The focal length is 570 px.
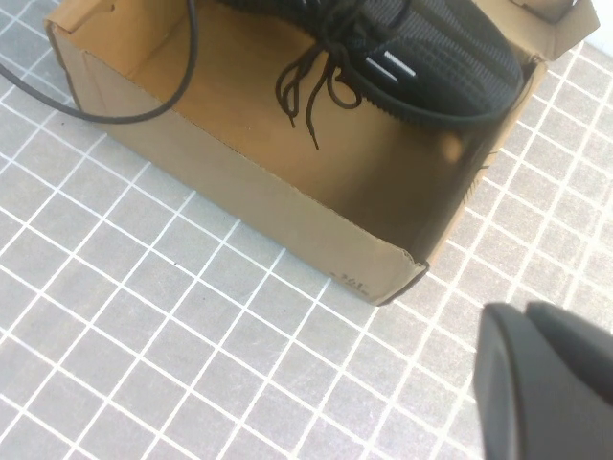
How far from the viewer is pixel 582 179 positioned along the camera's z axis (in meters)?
0.58

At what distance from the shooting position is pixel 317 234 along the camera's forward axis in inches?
17.32

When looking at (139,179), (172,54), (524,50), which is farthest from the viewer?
(172,54)

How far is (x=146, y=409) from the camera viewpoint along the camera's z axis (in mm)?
452

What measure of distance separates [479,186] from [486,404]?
0.48 m

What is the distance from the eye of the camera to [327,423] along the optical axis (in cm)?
46.6

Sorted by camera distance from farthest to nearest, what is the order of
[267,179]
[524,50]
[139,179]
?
[139,179], [524,50], [267,179]

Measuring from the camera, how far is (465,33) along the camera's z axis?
42.3 cm

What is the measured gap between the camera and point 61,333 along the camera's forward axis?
463 millimetres

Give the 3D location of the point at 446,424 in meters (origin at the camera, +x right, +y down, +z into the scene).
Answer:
(0.123, 0.155, 0.478)

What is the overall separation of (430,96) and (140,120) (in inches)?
8.79

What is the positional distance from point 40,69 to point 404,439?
1.515 ft

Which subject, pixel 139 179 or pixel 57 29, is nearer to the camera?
pixel 57 29

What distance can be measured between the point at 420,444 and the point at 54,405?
289mm

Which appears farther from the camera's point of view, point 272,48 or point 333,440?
point 272,48

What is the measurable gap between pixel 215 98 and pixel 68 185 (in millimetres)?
158

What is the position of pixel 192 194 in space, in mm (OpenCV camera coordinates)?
(-95, -38, 518)

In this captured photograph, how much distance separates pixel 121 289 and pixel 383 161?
0.27 m

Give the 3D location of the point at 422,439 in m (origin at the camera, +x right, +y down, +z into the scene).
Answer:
(0.101, 0.165, 0.472)

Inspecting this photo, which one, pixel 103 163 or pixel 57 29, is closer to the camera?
pixel 57 29

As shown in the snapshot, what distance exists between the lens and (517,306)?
52.3cm

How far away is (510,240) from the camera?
21.44 inches

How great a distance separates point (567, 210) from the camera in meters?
0.56
